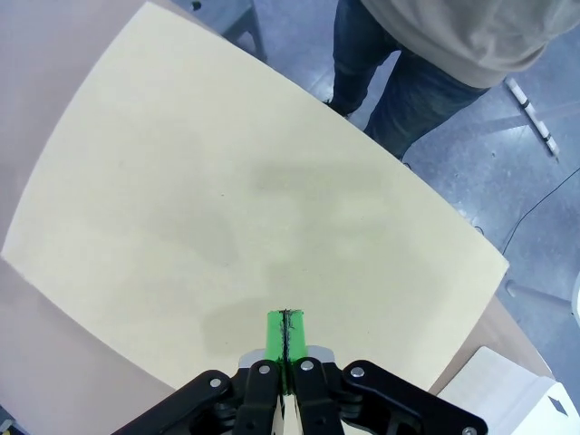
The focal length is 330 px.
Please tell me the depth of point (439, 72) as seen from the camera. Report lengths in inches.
18.3 inches
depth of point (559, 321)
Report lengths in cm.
142.1 centimetres
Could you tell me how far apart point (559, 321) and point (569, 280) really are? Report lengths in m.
0.252 metres
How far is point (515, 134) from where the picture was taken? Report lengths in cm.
128.0 centimetres
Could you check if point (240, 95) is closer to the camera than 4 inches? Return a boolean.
False
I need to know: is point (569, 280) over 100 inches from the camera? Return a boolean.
False
